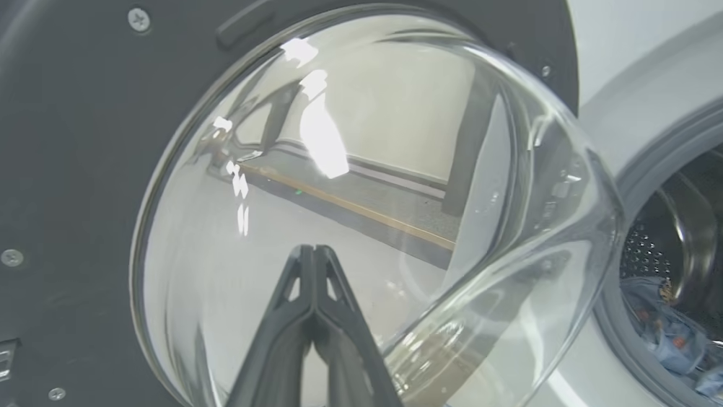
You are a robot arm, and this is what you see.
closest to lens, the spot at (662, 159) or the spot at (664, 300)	the spot at (662, 159)
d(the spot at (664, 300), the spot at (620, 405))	13 centimeters
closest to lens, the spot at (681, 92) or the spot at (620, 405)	the spot at (681, 92)
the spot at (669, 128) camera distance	33 centimeters
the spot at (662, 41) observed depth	31 centimeters
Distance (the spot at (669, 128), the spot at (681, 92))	3 centimeters
